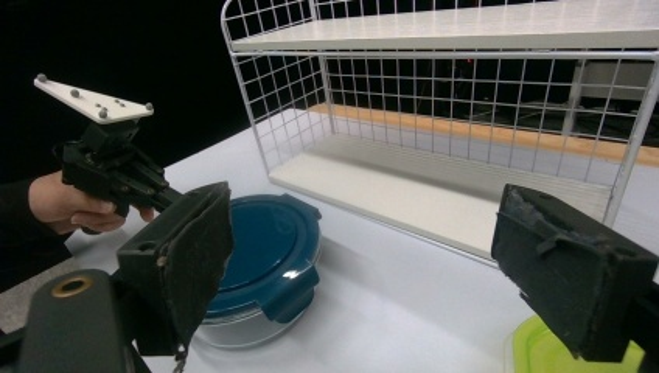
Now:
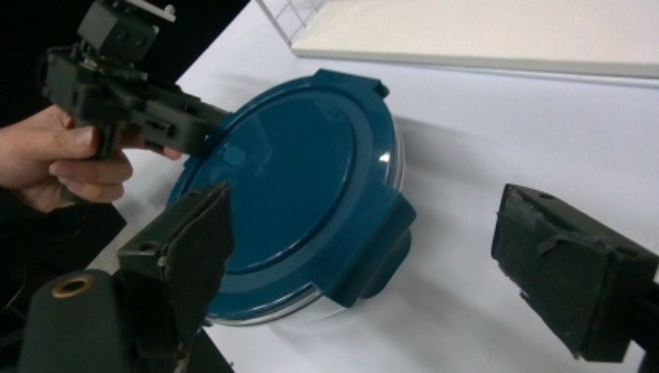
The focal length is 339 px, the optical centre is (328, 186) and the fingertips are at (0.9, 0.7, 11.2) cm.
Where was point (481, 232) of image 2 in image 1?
[354, 313]
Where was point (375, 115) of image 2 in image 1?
[310, 227]
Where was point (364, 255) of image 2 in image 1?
[287, 291]
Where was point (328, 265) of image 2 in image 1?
[265, 293]
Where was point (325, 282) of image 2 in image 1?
[263, 299]
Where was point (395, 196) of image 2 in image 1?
[311, 265]
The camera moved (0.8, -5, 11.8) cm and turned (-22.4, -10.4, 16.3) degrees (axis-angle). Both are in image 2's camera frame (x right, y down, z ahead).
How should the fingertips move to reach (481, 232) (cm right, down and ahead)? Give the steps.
Match in image 1: (354, 313)
Lens distortion: small
With the camera's turn undone = (354, 313) rotated by (22.4, 10.4, -16.3) degrees = (430, 158)
Disparity in y = 158 - 232 = -74 px
Pixels from centre = 158 - 186 = -28 px
Depth = (focal length * move down - pixels from centre * move ahead) / disparity = (339 * (-5) - (-28) * 11.8) / (-74) = (-1695 - (-330.4)) / (-74) = -1364.6 / (-74) = 18.4 cm
Right of the camera = (x - centre x) * depth / focal length = (481 - 328) * 18.4 / 339 = 8.3 cm
Down from the camera = (y - centre y) * depth / focal length = (232 - 186) * 18.4 / 339 = 2.5 cm
From the fingertips = (right, down, depth) - fingertips = (8.3, 2.5, 18.4) - (0.9, 0.7, 11.2) = (7.4, 1.8, 7.2) cm
Between the fingers? no
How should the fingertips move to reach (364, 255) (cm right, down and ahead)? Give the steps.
Match in image 1: (287, 291)
Lens distortion: small
With the camera's turn undone = (287, 291) rotated by (22.4, 10.4, -16.3) degrees = (360, 155)
Disparity in y = 155 - 255 = -100 px
Pixels from centre = 155 - 186 = -31 px
Depth = (focal length * move down - pixels from centre * move ahead) / disparity = (339 * (-5) - (-31) * 11.8) / (-100) = (-1695 - (-365.8)) / (-100) = -1329.2 / (-100) = 13.3 cm
Right of the camera = (x - centre x) * depth / focal length = (364 - 328) * 13.3 / 339 = 1.4 cm
Down from the camera = (y - centre y) * depth / focal length = (255 - 186) * 13.3 / 339 = 2.7 cm
From the fingertips = (right, down, depth) - fingertips = (1.4, 2.7, 13.3) - (0.9, 0.7, 11.2) = (0.5, 2.0, 2.1) cm
Between the fingers? no
